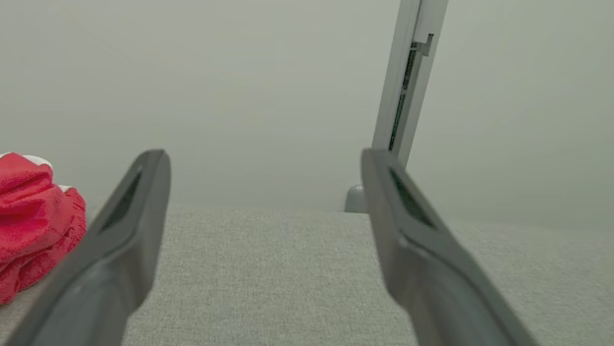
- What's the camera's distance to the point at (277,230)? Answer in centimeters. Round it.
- About 43 cm.
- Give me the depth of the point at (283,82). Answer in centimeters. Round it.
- About 72 cm.
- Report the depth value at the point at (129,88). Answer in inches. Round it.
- About 28 in.
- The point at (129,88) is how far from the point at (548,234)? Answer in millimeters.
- About 576 mm.
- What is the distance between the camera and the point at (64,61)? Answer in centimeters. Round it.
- About 67 cm.
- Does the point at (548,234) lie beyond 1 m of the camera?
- No.
